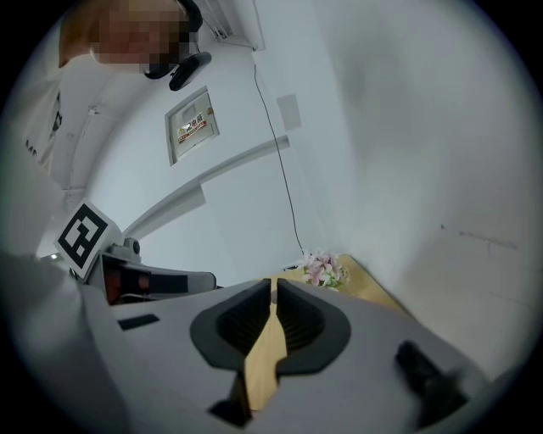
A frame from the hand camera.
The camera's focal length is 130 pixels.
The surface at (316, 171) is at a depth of 724 mm.
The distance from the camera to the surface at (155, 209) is 958 mm.
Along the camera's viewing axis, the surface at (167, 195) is 838 mm out.
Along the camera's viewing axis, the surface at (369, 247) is 429 mm out.
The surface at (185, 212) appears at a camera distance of 963 mm.
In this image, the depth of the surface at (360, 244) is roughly 506 mm.
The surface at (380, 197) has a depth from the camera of 297 mm.
